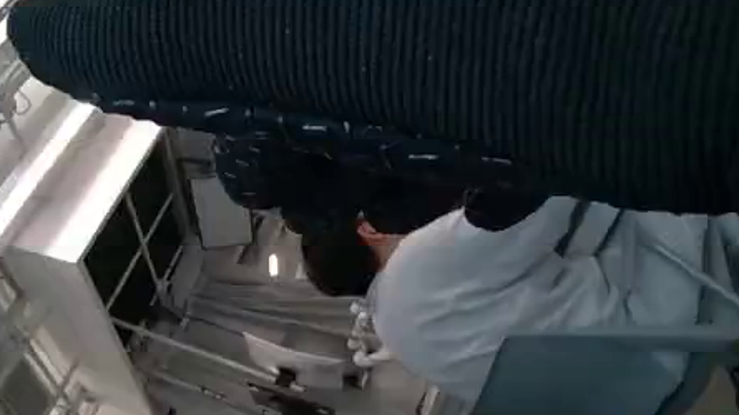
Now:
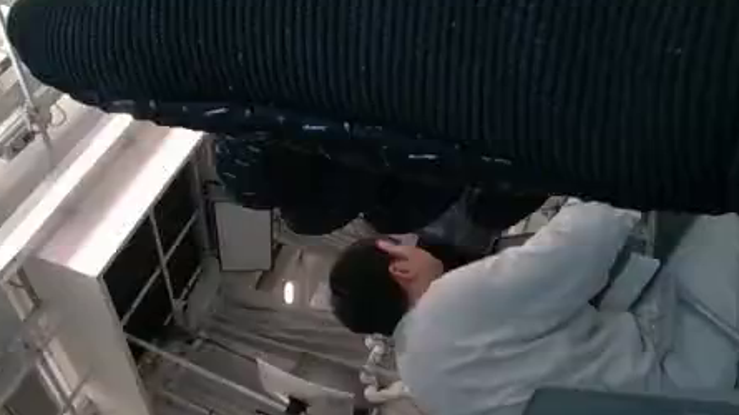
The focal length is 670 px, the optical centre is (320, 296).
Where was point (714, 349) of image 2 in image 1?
[676, 287]
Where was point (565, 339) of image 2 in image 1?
[531, 287]
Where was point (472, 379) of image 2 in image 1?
[445, 333]
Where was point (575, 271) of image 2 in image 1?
[537, 220]
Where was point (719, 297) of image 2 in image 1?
[679, 237]
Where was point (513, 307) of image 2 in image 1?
[480, 260]
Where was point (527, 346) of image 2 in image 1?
[495, 297]
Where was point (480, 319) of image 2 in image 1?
[449, 274]
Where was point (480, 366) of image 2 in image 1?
[452, 319]
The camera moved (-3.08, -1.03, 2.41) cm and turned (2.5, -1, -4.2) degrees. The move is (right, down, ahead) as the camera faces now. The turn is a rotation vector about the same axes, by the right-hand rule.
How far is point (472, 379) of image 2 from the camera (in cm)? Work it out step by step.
In image 1: (445, 333)
Lens distortion: small
Corrected for the turn = (445, 333) rotated by (-2.5, 1, 4.2) degrees = (453, 372)
Disparity in x = 453 - 472 = -19 px
Pixels from centre = 453 - 320 = 133 px
Depth = (focal length * move right - pixels from centre * move ahead) / disparity = (670 * (-3.08) - 133 * 2.41) / (-19) = (-2063.6 - 320.53) / (-19) = -2384.13 / (-19) = 125.5 cm
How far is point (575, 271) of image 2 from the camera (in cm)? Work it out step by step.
In image 1: (537, 220)
Lens distortion: small
Corrected for the turn = (537, 220) rotated by (-2.5, 1, 4.2) degrees = (553, 266)
Disparity in x = 553 - 575 = -22 px
Pixels from centre = 553 - 320 = 233 px
Depth = (focal length * move right - pixels from centre * move ahead) / disparity = (670 * (-3.08) - 233 * 2.41) / (-22) = (-2063.6 - 561.53) / (-22) = -2625.13 / (-22) = 119.3 cm
